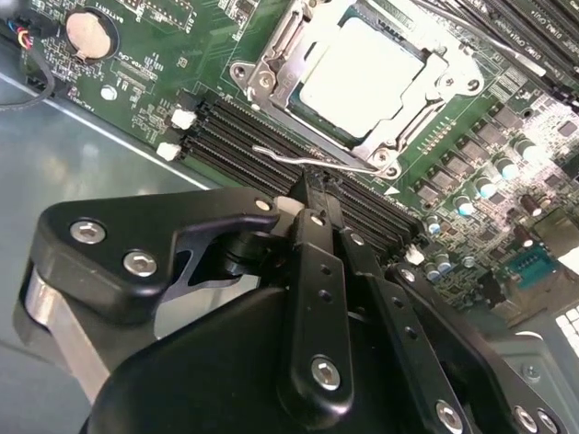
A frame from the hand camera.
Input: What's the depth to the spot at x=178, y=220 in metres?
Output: It's roughly 0.086 m from the lens.
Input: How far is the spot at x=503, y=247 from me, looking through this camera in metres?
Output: 0.221 m.
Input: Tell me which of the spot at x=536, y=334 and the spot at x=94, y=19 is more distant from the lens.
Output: The spot at x=536, y=334 is further.
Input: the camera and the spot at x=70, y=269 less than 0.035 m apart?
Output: No.
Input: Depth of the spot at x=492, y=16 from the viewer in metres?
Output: The depth is 0.150 m.
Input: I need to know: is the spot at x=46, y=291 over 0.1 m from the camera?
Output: No.
